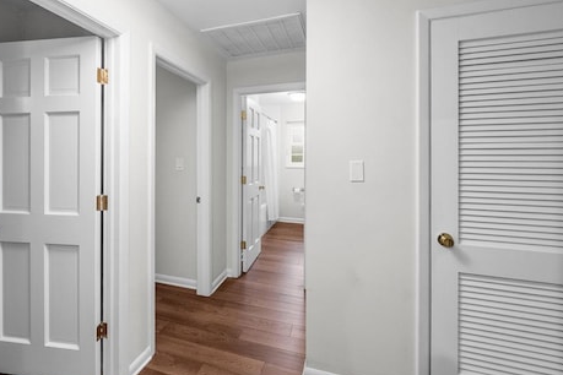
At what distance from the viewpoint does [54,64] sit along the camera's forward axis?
146cm

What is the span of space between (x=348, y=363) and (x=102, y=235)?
61.9 inches

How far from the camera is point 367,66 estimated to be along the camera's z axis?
166 cm

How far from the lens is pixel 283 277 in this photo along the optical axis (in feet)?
11.4

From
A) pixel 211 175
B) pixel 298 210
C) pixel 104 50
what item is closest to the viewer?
pixel 104 50

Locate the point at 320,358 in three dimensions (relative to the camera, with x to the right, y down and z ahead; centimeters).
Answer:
(20, 98, 187)

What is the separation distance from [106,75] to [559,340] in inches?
103

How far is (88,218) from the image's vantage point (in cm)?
153

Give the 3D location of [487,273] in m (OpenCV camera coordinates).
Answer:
(0.98, 0.41, 1.65)

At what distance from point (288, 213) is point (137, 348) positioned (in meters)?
4.76

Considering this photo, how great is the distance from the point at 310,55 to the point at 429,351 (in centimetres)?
172

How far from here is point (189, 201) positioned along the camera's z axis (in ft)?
9.54

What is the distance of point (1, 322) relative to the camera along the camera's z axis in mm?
1591

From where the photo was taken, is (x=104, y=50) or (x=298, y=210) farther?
(x=298, y=210)

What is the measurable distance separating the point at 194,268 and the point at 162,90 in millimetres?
1889

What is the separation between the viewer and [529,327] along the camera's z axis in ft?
5.43

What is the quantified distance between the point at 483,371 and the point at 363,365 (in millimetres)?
555

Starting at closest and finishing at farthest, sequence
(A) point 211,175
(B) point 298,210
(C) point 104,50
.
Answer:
(C) point 104,50 < (A) point 211,175 < (B) point 298,210

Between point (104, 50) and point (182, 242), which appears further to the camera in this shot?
point (182, 242)

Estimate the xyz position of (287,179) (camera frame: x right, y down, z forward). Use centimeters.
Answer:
(7, -20, 641)

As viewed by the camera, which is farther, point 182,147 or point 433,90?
point 182,147

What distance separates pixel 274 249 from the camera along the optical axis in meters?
4.52

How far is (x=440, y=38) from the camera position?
1583 millimetres
